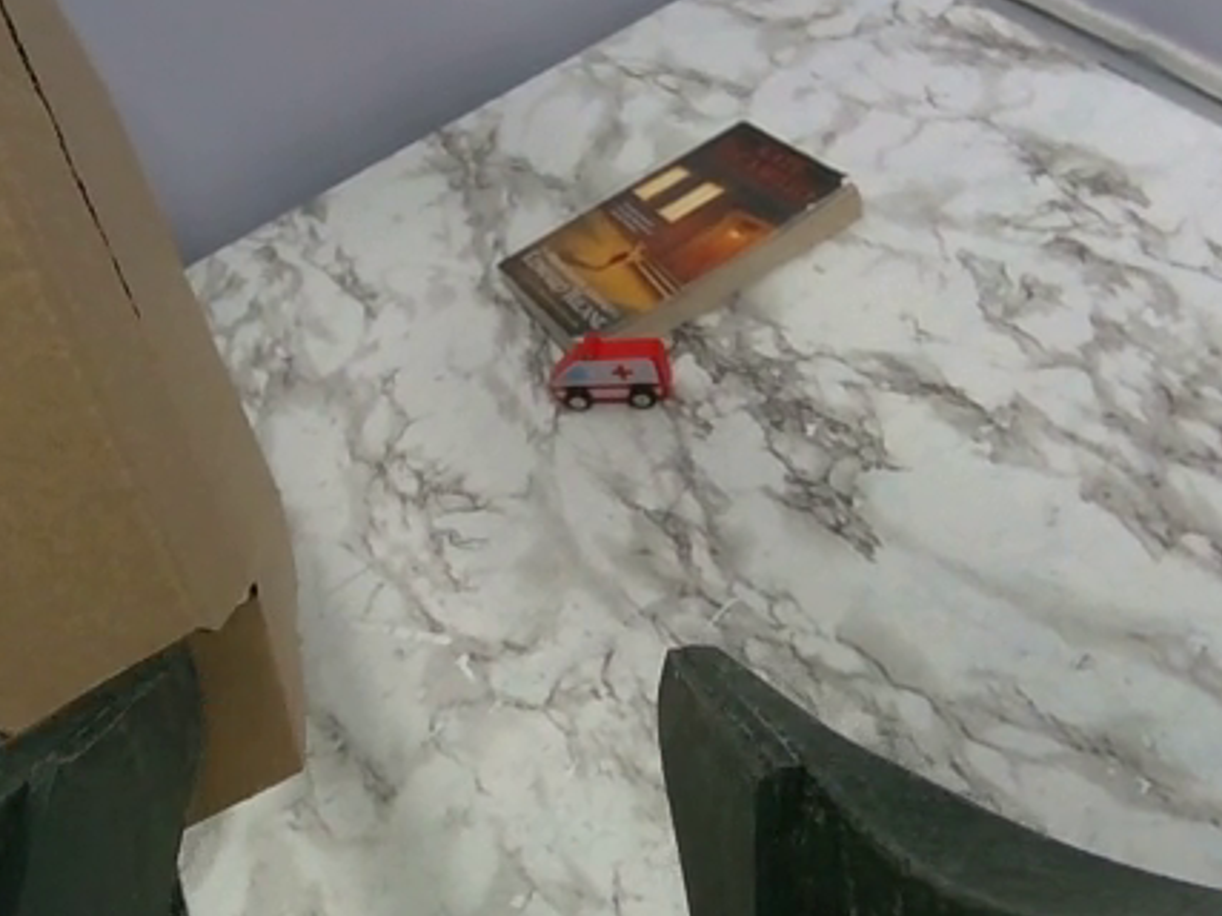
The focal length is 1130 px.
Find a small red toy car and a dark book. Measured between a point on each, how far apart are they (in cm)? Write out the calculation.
Small red toy car: at (605, 370), depth ≈ 64.2 cm
Dark book: at (656, 256), depth ≈ 70.2 cm
Difference in the image plane ≈ 8.9 cm
Depth difference = 70.2 − 64.2 = 6.0 cm
Straight-line distance = √(difference in the image plane² + depth difference²) = √(8.9² + 6.0²) = 10.7 cm
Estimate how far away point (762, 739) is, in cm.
10.6
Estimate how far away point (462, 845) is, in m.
0.524
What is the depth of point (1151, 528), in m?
0.506
